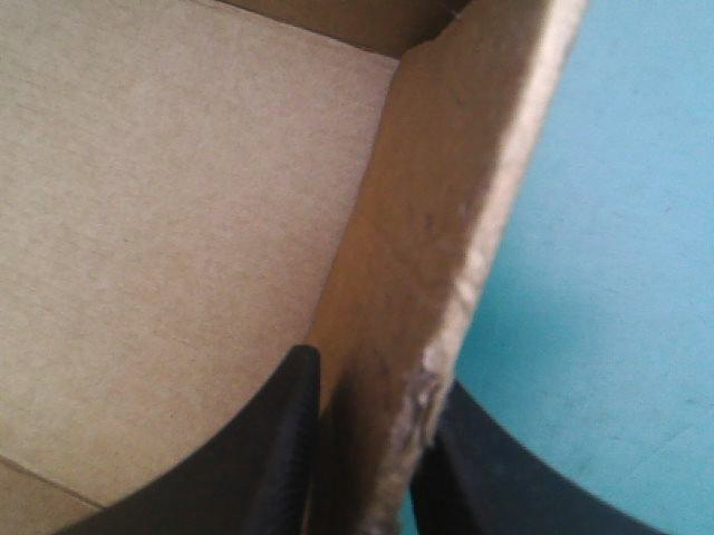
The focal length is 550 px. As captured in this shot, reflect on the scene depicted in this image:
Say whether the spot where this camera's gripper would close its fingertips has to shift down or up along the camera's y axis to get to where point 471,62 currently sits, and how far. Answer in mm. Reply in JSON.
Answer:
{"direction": "up", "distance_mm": 64}

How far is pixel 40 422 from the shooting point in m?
0.20

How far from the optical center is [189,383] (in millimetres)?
188

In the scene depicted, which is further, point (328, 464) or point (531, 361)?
point (531, 361)

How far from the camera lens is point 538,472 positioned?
2.93 inches

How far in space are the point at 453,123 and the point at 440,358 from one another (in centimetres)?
4.2

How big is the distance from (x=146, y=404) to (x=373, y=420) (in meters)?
0.13

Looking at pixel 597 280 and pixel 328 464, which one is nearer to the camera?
pixel 328 464

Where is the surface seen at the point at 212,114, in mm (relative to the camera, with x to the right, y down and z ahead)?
(-47, -42, 183)

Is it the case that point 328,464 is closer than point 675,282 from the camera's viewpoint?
Yes

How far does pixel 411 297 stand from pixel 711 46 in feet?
0.45

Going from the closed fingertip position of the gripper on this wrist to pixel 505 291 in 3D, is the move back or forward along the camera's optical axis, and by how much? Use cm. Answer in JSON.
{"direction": "forward", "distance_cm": 5.2}

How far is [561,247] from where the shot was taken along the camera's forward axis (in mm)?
171

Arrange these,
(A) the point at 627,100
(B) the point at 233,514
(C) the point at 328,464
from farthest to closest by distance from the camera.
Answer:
(A) the point at 627,100 > (C) the point at 328,464 > (B) the point at 233,514

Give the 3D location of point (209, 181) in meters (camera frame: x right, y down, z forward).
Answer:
(-0.049, -0.020, 0.184)

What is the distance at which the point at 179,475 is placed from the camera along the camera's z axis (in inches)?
2.81

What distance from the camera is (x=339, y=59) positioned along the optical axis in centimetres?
17.5

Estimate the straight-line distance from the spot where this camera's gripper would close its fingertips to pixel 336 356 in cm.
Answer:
1.0

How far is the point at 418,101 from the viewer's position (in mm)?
128

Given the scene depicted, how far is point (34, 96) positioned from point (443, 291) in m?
0.18

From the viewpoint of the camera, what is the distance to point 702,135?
0.16 m

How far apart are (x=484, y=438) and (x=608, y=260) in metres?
0.11

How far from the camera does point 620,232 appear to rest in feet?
0.55

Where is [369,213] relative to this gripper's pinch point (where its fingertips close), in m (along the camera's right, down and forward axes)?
(0.002, -0.040, 0.021)

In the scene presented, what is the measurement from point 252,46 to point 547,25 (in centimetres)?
12.6

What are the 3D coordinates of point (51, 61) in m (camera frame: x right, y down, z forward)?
(-0.105, -0.062, 0.192)

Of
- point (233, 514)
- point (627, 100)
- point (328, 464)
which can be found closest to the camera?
point (233, 514)
